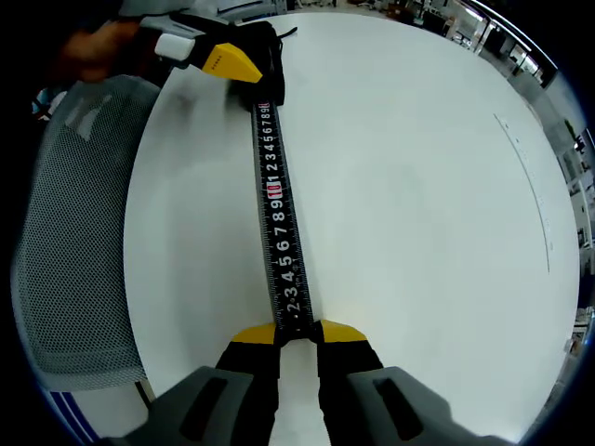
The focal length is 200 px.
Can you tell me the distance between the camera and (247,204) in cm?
14.9

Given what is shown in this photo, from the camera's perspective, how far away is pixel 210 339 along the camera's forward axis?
12.6 centimetres

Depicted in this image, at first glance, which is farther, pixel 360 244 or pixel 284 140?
pixel 284 140

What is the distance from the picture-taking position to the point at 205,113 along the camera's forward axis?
17.8 cm

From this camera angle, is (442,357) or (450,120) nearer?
(442,357)

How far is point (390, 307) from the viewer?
12.6cm

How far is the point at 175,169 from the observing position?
0.531 feet

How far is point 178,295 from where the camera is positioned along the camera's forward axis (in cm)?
13.4

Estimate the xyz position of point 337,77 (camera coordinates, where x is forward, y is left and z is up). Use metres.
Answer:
(0.183, -0.045, 0.184)

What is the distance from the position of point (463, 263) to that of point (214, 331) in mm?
218

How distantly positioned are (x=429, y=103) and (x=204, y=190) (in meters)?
0.281

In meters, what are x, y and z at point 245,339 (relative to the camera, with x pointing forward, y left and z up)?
(0.083, 0.027, -0.054)

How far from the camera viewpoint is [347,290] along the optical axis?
131 millimetres

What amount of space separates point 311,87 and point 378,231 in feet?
0.562

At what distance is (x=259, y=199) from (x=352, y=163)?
82mm

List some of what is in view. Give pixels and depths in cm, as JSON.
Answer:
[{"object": "blade", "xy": [276, 214], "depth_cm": 12.8}]

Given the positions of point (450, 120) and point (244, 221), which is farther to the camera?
point (450, 120)

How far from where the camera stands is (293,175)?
0.152 m
